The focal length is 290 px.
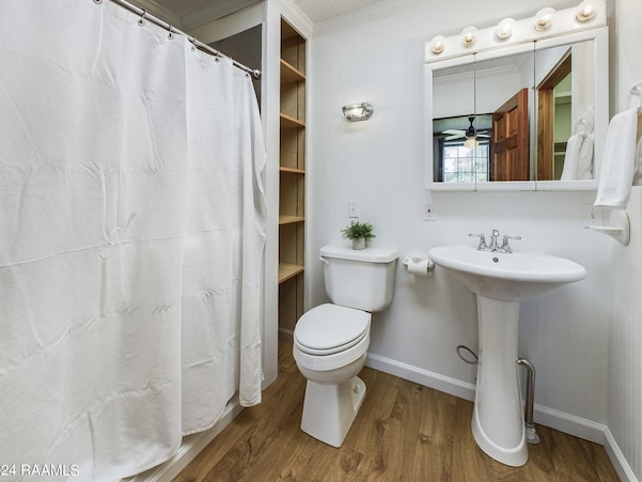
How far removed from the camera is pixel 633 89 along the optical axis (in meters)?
1.08

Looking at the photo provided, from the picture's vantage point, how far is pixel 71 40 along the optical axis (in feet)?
2.60

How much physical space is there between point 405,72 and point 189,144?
1352 mm

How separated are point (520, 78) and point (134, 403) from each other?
86.9 inches

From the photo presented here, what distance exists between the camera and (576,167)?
4.43ft

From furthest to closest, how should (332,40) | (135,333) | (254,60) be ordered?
(332,40) → (254,60) → (135,333)

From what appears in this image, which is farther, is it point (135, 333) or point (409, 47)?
point (409, 47)

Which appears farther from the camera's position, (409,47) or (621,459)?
(409,47)

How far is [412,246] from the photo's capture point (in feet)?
5.84

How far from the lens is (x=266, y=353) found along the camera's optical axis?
1733 mm

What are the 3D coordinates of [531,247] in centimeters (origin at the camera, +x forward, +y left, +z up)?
(149, -106, -3)

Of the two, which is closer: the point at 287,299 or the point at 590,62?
the point at 590,62

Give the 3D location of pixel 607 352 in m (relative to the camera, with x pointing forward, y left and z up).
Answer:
(1.39, -1.34, -0.52)

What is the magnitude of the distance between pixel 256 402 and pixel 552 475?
1322mm

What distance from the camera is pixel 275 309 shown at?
5.77 ft

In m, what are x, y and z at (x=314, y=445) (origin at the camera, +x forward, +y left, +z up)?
(1.38, 0.03, -0.96)

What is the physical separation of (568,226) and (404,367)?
3.91 feet

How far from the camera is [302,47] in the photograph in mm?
2027

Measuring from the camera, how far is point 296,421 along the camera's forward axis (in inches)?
59.6

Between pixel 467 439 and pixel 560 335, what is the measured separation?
690mm

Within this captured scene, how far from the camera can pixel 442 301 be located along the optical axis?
174 centimetres

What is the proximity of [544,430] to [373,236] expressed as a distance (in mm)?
1311

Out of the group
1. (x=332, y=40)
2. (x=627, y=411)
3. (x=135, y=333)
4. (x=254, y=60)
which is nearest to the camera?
(x=135, y=333)
